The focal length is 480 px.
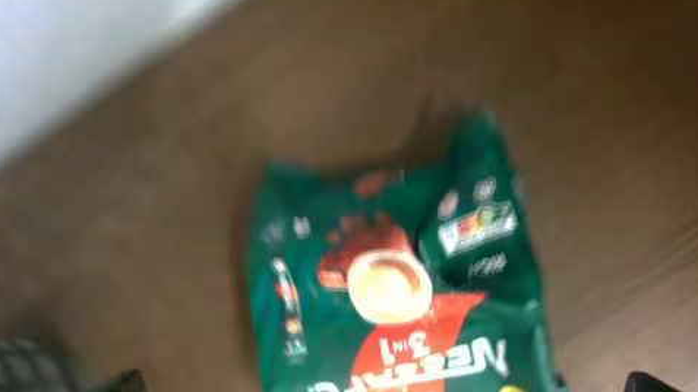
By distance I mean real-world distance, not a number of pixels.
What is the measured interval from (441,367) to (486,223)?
0.301ft

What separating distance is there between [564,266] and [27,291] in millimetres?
470

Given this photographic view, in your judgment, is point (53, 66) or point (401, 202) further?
point (53, 66)

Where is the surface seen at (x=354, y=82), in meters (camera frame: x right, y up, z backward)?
(0.006, 0.097, -0.415)

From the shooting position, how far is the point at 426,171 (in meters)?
0.319

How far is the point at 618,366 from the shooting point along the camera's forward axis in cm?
31.5

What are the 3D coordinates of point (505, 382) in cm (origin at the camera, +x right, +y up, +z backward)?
(9.3, -11.1, -27.1)

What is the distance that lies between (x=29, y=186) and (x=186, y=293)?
20.1 centimetres

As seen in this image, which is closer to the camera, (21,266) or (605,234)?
(605,234)

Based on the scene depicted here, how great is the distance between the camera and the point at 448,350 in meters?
0.276

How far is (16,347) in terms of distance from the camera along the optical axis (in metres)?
0.367

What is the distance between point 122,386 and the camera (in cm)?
8.8

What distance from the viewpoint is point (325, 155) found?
40.7cm

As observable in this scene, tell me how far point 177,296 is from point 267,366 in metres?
0.137

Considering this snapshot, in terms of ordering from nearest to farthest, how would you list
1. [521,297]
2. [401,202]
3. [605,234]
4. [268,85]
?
1. [521,297]
2. [401,202]
3. [605,234]
4. [268,85]

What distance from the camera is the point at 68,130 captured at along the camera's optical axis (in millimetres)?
481

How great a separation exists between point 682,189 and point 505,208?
0.529 feet

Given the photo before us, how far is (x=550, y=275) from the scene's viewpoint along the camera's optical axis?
34.0cm

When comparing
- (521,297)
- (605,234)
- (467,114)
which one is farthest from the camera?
(467,114)

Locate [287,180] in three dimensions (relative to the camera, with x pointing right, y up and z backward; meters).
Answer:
(-0.047, 0.011, -0.372)

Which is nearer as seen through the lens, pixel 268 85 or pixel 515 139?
pixel 515 139

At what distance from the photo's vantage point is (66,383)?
387 mm

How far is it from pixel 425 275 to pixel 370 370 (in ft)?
0.231
